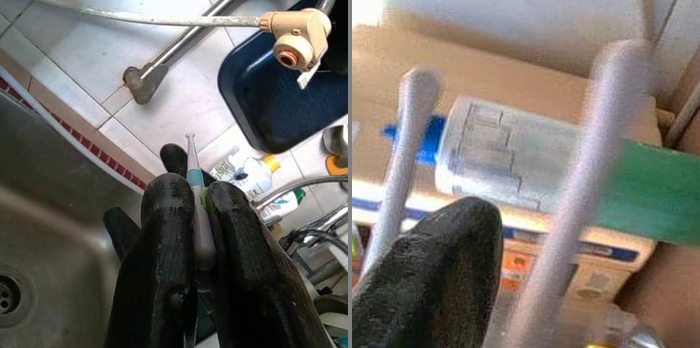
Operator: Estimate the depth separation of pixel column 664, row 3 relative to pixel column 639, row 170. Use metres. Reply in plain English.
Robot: Approximately 0.09 meters.
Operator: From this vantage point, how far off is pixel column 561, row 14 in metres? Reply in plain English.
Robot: Pixel column 561, row 14 sits about 0.42 meters away.
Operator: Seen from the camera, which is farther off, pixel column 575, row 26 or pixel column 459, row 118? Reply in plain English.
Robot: It's pixel column 575, row 26.
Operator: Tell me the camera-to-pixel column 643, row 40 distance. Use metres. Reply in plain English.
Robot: It's 0.41 meters away.
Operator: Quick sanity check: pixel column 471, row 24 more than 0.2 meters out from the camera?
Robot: Yep.
